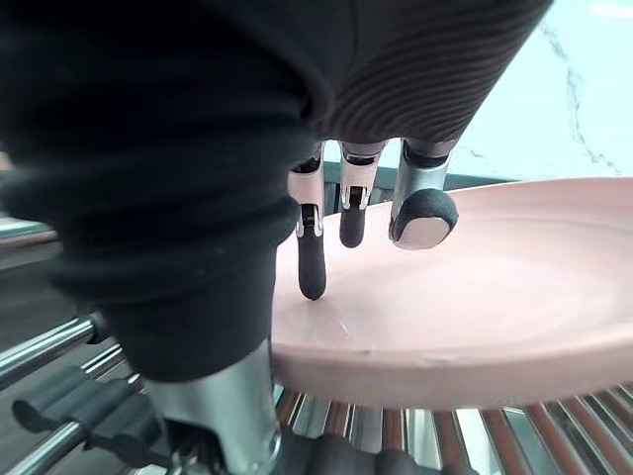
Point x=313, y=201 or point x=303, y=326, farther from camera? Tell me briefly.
Point x=303, y=326 is the more distant one.
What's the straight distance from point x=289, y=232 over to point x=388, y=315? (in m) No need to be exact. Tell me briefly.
approx 0.10 meters
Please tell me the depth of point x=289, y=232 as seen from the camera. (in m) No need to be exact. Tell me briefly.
0.06 meters from the camera.
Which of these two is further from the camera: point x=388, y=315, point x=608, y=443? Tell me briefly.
Point x=388, y=315.
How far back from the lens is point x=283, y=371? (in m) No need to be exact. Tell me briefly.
About 0.08 meters from the camera.
